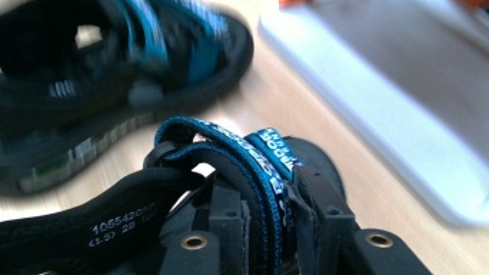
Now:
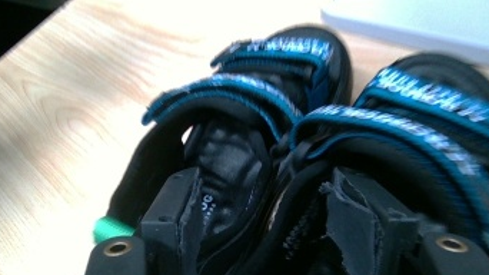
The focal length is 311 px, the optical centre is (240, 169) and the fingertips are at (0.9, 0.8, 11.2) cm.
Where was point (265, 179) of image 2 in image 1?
[114, 80]
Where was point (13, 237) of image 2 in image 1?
out of view
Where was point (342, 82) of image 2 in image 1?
[234, 70]
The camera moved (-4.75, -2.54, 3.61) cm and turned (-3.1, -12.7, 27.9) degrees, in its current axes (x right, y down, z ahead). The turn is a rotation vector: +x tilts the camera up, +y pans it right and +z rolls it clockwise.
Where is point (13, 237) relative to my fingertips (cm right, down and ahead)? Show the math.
Match in image 1: out of view, so can't triangulate
Depth ≈ 21.9 cm
Right of the camera = (x - centre x) · depth / focal length = (13 - 240) · 21.9 / 311 = -16.0 cm
Down from the camera = (y - centre y) · depth / focal length = (237 - 169) · 21.9 / 311 = 4.8 cm
Offset = (right, down, depth) - fingertips = (-16.0, 4.8, 21.9) - (0.9, 0.8, 11.2) = (-16.9, 4.0, 10.7) cm
If I closed now, would that point be between the fingertips? no
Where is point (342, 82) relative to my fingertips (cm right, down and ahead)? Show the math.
Match in image 1: (234, 70)
Lens distortion: small
Without the rotation = (234, 70) rotated by (3.1, 12.7, -27.9) degrees = (250, 49)
Parallax in x = 250 - 342 = -92 px
Pixels from centre = 250 - 240 = 10 px
Depth = (focal length · move right - pixels from centre · move ahead) / parallax = (311 · (-4.75) - 10 · 3.61) / (-92) = (-1477.25 - 36.1) / (-92) = -1513.35 / (-92) = 16.4 cm
Right of the camera = (x - centre x) · depth / focal length = (342 - 240) · 16.4 / 311 = 5.4 cm
Down from the camera = (y - centre y) · depth / focal length = (82 - 169) · 16.4 / 311 = -4.6 cm
Offset = (right, down, depth) - fingertips = (5.4, -4.6, 16.4) - (0.9, 0.8, 11.2) = (4.5, -5.4, 5.2) cm
If I closed now, would that point be between the fingertips? no
